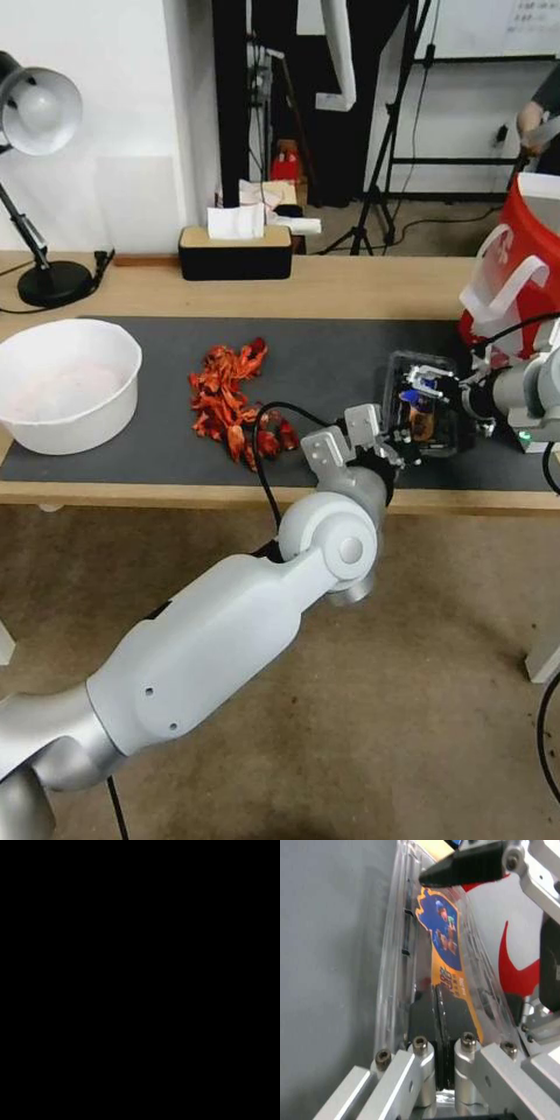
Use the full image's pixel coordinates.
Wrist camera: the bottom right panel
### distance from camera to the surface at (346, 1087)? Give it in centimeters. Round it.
8 cm.

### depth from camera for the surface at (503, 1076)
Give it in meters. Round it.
0.07 m.

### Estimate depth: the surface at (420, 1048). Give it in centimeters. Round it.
9 cm.

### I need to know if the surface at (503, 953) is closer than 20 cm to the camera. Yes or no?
No.

